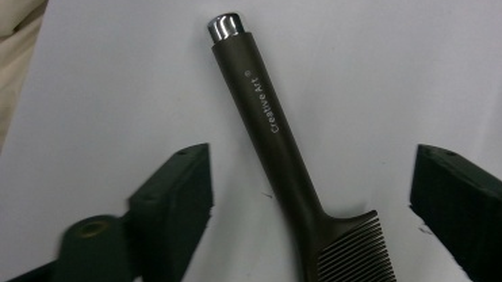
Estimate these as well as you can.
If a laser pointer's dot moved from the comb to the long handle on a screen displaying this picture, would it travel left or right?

Left

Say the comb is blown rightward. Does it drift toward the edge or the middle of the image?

The edge

